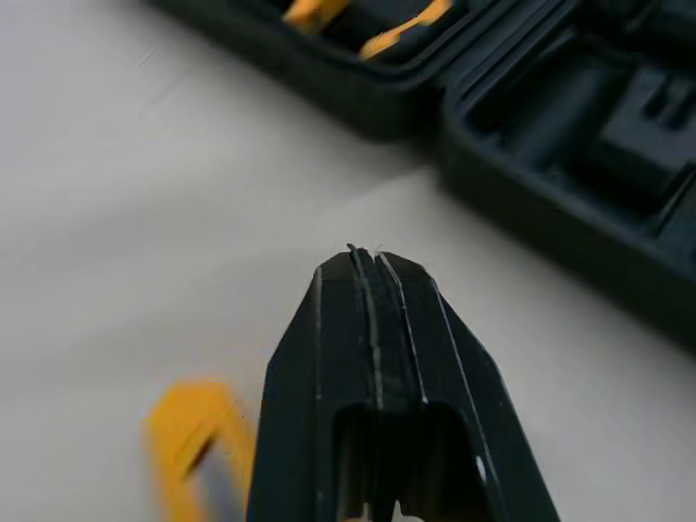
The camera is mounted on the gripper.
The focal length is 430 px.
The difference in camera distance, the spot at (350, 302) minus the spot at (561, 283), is -2 inches.
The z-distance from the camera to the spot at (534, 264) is 5 inches.
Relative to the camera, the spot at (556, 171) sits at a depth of 5 inches.
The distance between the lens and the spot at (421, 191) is 5 inches.
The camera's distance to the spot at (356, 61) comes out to 6 inches.
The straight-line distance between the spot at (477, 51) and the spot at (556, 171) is 2 inches.
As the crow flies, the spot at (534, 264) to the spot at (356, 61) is 3 inches.
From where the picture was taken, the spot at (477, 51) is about 6 inches away.
